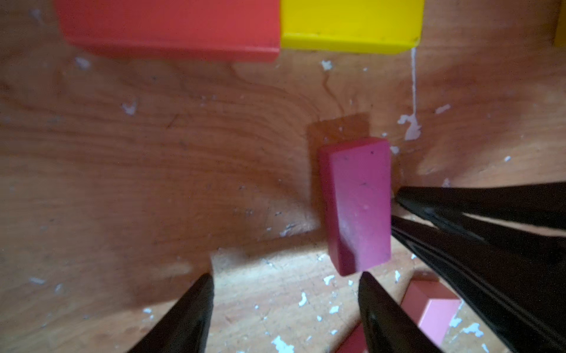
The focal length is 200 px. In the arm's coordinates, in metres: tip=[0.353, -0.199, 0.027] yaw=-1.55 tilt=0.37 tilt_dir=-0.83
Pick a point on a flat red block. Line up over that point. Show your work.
Flat red block: at (171, 27)
Going straight down, the gripper lands at: (281, 269)
Error right in the picture ≈ -0.036 m
Error up in the picture ≈ 0.096 m
Picture right, in the arm's axes = (cos(yaw), sin(yaw)) = (cos(-1.55), sin(-1.55)) = (0.021, -1.000)
Picture up, in the arm's axes = (-sin(yaw), cos(yaw)) = (1.000, 0.021)
Move = error right × picture right + error up × picture up = -0.036 × (0.021, -1.000) + 0.096 × (1.000, 0.021) = (0.095, 0.038) m
Target = tip + move = (0.353, -0.199) + (0.095, 0.038) = (0.448, -0.161) m
Length of the move = √(0.095² + 0.038²) = 0.102 m
Lined up to begin with (within 0.02 m)? 0.102 ≥ 0.02, so no
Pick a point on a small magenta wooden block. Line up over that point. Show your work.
Small magenta wooden block: at (357, 204)
Going straight down, the gripper lands at: (281, 269)
Error right in the picture ≈ 0.031 m
Error up in the picture ≈ 0.037 m
Picture right, in the arm's axes = (cos(yaw), sin(yaw)) = (cos(-1.55), sin(-1.55)) = (0.021, -1.000)
Picture up, in the arm's axes = (-sin(yaw), cos(yaw)) = (1.000, 0.021)
Move = error right × picture right + error up × picture up = 0.031 × (0.021, -1.000) + 0.037 × (1.000, 0.021) = (0.038, -0.030) m
Target = tip + move = (0.353, -0.199) + (0.038, -0.030) = (0.391, -0.229) m
Length of the move = √(0.038² + (-0.030)²) = 0.048 m
Lined up to begin with (within 0.02 m)? 0.048 ≥ 0.02, so no
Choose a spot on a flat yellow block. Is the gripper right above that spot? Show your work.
Flat yellow block: at (348, 24)
Going straight down, the gripper lands at: (281, 269)
Error right in the picture ≈ 0.022 m
Error up in the picture ≈ 0.102 m
Picture right, in the arm's axes = (cos(yaw), sin(yaw)) = (cos(-1.55), sin(-1.55)) = (0.021, -1.000)
Picture up, in the arm's axes = (-sin(yaw), cos(yaw)) = (1.000, 0.021)
Move = error right × picture right + error up × picture up = 0.022 × (0.021, -1.000) + 0.102 × (1.000, 0.021) = (0.102, -0.020) m
Target = tip + move = (0.353, -0.199) + (0.102, -0.020) = (0.455, -0.219) m
Length of the move = √(0.102² + (-0.020)²) = 0.104 m
Lined up (within 0.02 m)? 0.104 ≥ 0.02, so no
